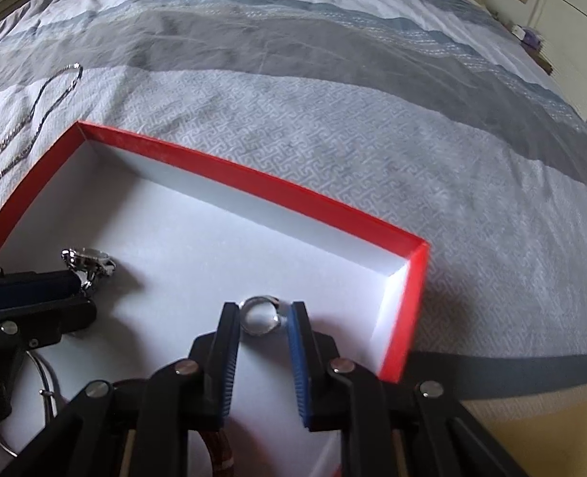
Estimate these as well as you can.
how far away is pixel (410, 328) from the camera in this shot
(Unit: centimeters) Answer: About 9.4 centimeters
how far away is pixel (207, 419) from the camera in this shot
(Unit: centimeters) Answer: About 6.4 centimeters
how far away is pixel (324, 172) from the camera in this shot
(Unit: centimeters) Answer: About 16.5 centimeters
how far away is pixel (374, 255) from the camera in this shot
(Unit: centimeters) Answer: About 13.1 centimeters
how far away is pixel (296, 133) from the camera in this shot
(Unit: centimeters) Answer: About 17.8 centimeters
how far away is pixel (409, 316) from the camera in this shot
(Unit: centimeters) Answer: About 10.0 centimeters
